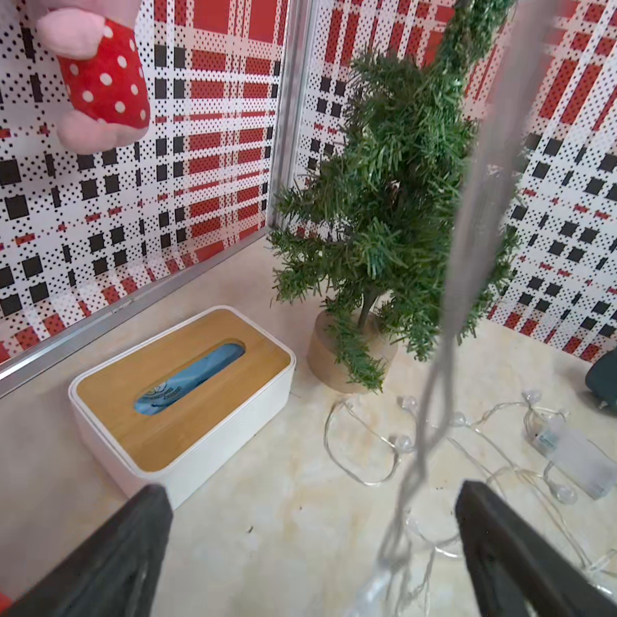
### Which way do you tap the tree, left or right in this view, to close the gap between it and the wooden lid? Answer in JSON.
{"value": "left"}

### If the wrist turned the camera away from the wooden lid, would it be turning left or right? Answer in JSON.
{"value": "right"}

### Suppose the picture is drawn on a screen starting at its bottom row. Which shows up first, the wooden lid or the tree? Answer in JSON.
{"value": "the wooden lid"}

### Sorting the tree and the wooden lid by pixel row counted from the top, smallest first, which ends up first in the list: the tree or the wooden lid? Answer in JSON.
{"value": "the tree"}

